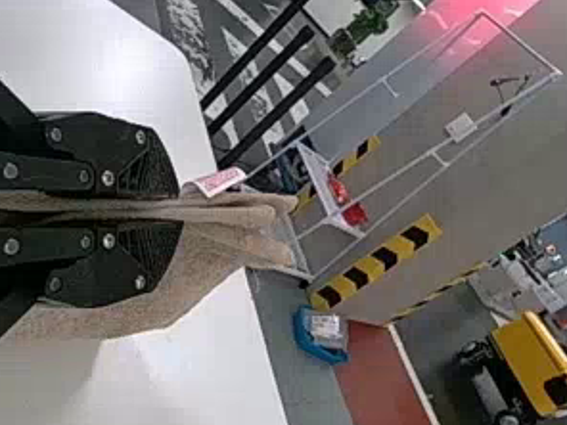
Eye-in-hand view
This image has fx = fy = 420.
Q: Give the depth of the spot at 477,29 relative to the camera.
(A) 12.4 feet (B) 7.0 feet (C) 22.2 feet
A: B
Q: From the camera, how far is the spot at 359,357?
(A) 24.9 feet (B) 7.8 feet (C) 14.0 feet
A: B
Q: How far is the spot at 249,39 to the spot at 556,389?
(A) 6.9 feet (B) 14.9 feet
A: B
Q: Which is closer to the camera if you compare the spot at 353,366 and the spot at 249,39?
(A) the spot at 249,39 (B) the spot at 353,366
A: B
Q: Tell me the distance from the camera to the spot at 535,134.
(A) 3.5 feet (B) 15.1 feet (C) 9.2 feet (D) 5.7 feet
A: D
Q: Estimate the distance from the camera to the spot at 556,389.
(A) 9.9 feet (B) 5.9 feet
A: A
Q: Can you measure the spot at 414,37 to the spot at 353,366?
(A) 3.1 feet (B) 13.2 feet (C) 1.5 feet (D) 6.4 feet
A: D
